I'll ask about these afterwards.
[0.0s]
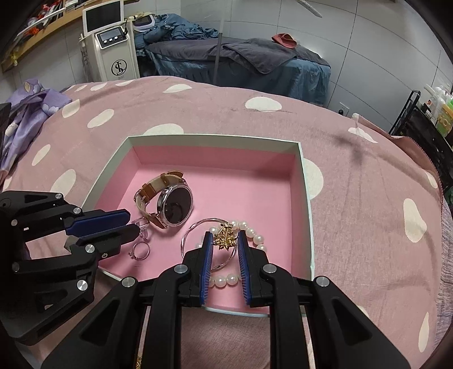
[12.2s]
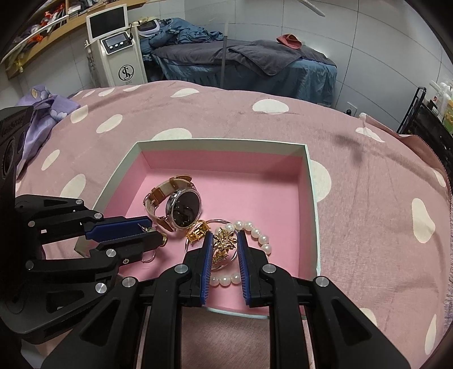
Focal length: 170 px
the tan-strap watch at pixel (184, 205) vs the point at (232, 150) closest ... The tan-strap watch at pixel (184, 205).
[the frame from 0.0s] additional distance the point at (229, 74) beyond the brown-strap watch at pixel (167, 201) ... 523 mm.
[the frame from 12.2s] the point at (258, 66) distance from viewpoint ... 578 mm.
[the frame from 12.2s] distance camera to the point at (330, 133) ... 225 mm.
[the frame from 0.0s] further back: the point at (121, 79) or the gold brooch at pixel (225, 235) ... The point at (121, 79).
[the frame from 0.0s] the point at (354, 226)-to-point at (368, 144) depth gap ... 64 mm.
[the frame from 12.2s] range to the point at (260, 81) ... 638 mm.
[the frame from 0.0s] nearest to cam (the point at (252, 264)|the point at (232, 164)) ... The point at (252, 264).
